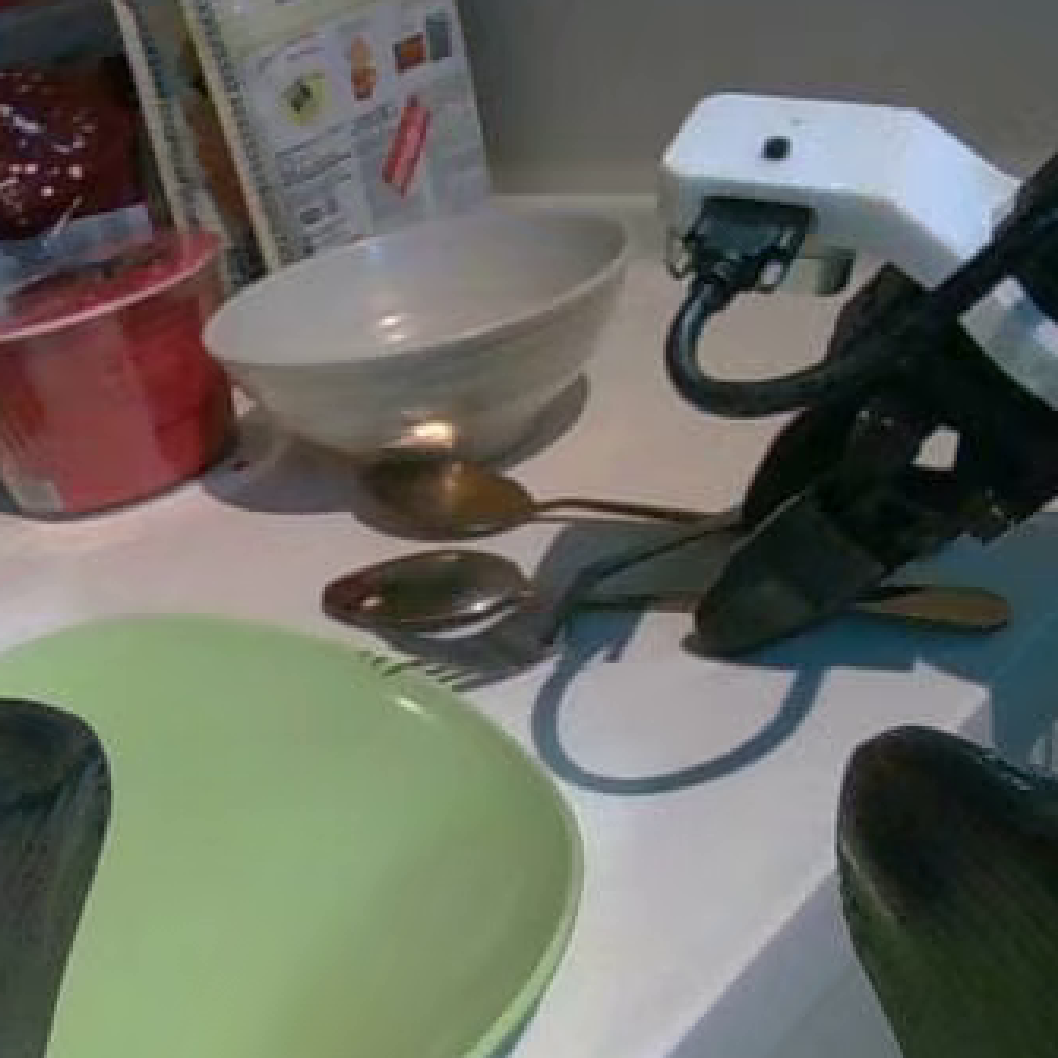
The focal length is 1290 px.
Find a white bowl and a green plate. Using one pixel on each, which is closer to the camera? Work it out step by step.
White bowl: at (459, 345), depth ≈ 40.2 cm
Green plate: at (326, 930), depth ≈ 28.1 cm
Comparison: 28.1 < 40.2
Closer to the camera: green plate
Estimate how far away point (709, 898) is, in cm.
26.4
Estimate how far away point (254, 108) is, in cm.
52.9
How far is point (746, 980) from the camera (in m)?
0.25
